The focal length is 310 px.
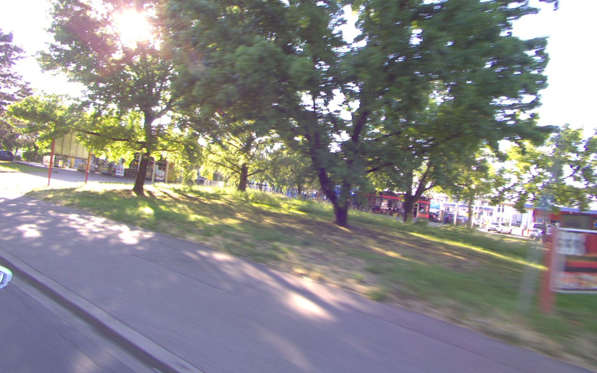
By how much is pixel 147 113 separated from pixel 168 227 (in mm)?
10294

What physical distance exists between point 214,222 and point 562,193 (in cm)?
2530

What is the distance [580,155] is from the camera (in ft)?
78.5

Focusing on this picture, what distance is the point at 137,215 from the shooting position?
8.92m

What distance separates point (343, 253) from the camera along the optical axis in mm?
6937

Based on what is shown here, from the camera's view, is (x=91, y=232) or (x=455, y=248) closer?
(x=91, y=232)

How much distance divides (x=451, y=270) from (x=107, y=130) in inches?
678

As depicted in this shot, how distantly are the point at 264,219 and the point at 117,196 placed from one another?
24.7 feet

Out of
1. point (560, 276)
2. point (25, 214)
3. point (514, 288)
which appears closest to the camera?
point (560, 276)

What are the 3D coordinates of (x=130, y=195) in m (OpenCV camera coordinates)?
(-8.52, 0.04, 15.42)

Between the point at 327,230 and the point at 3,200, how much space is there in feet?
34.5

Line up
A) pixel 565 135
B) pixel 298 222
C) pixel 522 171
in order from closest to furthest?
pixel 565 135, pixel 298 222, pixel 522 171

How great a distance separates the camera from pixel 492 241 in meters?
13.3

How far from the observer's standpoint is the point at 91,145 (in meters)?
18.1

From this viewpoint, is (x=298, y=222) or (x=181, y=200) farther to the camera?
(x=181, y=200)

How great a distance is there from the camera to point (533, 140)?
8.59 m

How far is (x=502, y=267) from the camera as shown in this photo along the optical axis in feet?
26.7

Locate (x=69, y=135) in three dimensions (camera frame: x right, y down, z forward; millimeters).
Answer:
(-12793, -3155, 17008)

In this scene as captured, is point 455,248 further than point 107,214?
Yes

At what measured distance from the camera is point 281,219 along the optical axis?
505 inches

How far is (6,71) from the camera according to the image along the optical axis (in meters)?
27.3

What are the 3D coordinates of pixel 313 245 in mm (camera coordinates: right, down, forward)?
(331, 1191, 7556)

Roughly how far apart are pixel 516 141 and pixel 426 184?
1068cm
